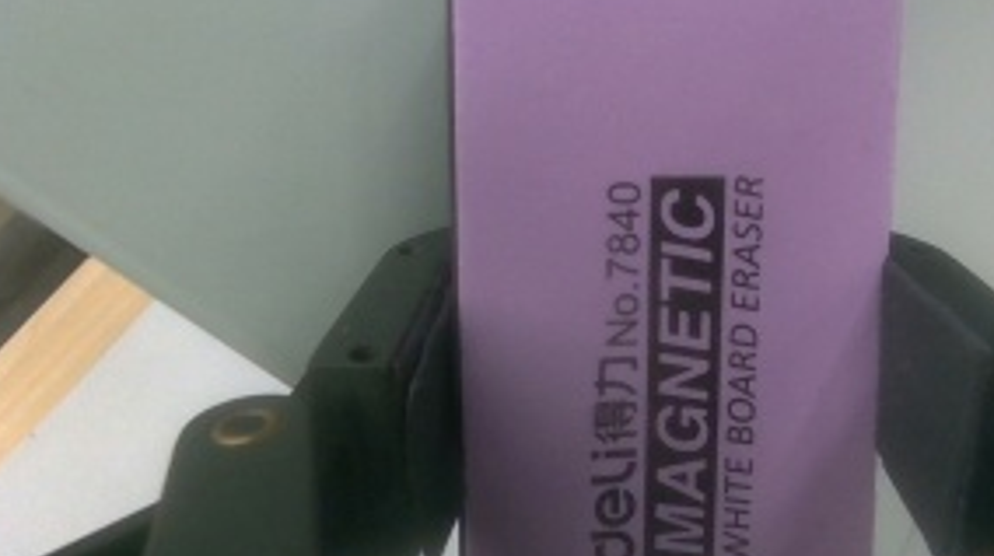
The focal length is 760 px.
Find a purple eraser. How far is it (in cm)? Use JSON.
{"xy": [680, 5], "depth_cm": 7.9}
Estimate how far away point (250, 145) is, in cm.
9.6
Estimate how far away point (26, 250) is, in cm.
145.8
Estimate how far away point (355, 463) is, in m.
0.068
